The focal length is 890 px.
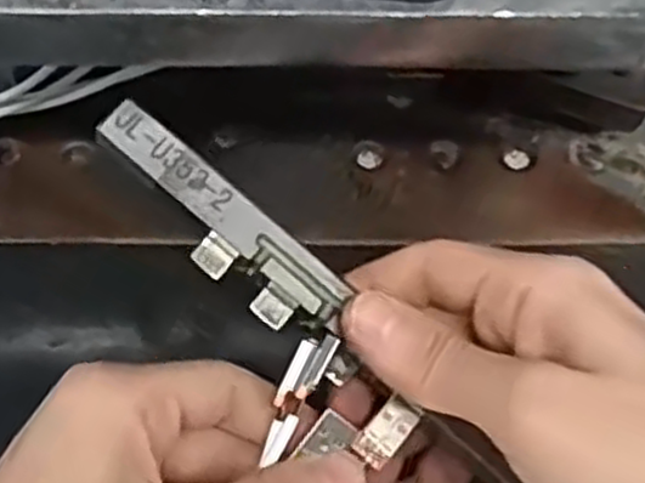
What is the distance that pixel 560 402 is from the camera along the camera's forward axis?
0.224 metres

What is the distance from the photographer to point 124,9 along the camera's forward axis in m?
0.235

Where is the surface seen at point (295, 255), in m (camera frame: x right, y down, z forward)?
(-0.010, 0.004, 0.271)

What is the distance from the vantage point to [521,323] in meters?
0.254

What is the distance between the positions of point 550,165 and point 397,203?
0.068 metres

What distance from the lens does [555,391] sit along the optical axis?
226 mm

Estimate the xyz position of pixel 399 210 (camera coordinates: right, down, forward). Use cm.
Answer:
(2.8, -1.2, 35.4)

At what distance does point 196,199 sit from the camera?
0.871ft

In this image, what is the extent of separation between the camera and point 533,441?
0.226 metres

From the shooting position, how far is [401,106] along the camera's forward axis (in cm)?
38.0

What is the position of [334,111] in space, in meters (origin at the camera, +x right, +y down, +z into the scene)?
(0.003, -0.055, 0.376)

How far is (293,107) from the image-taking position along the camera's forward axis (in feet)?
1.229

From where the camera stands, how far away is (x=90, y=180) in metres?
0.356
